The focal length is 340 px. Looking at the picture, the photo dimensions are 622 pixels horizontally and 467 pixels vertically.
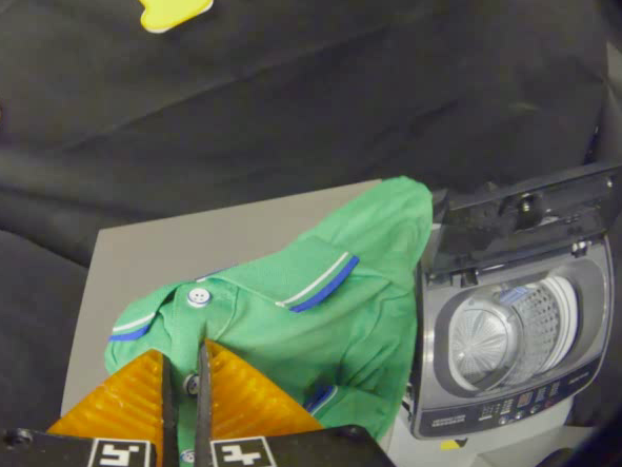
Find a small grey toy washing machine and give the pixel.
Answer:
[512, 335]

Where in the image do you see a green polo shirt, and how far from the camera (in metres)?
(306,304), 0.139 metres

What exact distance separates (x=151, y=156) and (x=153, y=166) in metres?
0.036

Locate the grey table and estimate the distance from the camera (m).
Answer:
(180, 247), 0.350 m

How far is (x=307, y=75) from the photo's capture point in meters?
0.557

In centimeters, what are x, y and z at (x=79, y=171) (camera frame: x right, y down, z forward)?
(-53.1, -16.8, 64.5)

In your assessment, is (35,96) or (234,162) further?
(234,162)

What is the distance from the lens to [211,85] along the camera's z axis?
532mm

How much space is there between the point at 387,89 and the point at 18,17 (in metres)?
0.689

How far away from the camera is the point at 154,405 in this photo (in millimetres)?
86

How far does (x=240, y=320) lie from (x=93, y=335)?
0.298 metres

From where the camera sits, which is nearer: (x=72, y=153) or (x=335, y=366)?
(x=335, y=366)

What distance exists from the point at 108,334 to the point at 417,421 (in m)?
0.335

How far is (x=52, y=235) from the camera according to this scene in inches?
33.12

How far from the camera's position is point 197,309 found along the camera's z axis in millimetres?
134

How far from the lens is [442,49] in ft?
1.758

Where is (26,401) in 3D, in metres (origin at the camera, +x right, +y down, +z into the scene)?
(-0.770, 0.626, 0.625)

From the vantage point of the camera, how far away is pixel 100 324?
0.323 meters

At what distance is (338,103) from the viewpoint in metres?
0.641

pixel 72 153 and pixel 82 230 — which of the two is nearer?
pixel 72 153
